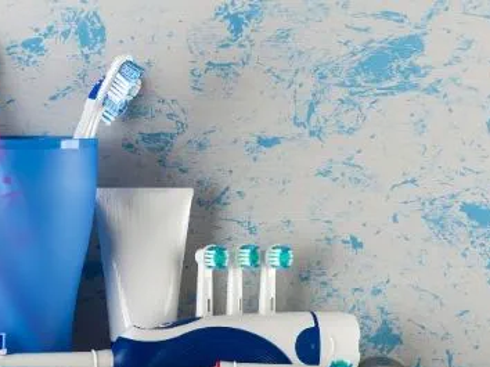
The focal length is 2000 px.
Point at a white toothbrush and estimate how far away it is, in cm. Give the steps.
Pixel: (110, 96)
Endpoints: (78, 137), (134, 63)
Apparent size = √((134 - 78)² + (137 - 63)²) = 93 px
Physical size ≈ 5.4 cm
Distance = focal length × physical size / apparent size = 2000 × 5.4 / 93 = 116.1 cm
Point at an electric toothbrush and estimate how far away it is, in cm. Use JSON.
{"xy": [209, 351], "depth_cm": 115.1}
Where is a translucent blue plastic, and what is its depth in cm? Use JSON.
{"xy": [18, 240], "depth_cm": 114.5}
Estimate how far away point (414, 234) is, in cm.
120.5
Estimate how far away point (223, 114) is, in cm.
120.1
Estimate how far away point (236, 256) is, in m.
1.19
